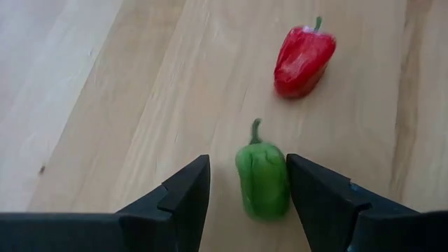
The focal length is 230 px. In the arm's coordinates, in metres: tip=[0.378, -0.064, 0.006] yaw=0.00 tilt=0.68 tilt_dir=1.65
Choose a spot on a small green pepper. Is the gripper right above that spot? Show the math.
Small green pepper: pixel (262, 178)
Going straight down, the gripper lands at: (246, 168)
Offset right in the image ~ 0.007 m
Offset up in the image ~ -0.006 m
Image right, in the arm's axes = (cos(yaw), sin(yaw)) = (cos(0.00), sin(0.00)) = (1.000, 0.000)
Image up, in the arm's axes = (-sin(yaw), cos(yaw)) = (0.000, 1.000)
Move = offset right * image right + offset up * image up = 0.007 * (1.000, 0.000) + (-0.006) * (0.000, 1.000) = (0.007, -0.006) m
New position = tip + move = (0.378, -0.064) + (0.007, -0.006) = (0.385, -0.070) m
Length of the move = sqrt(0.007**2 + (-0.006)**2) = 0.009 m
Lined up (within 0.02 m)? 0.009 < 0.02, so yes
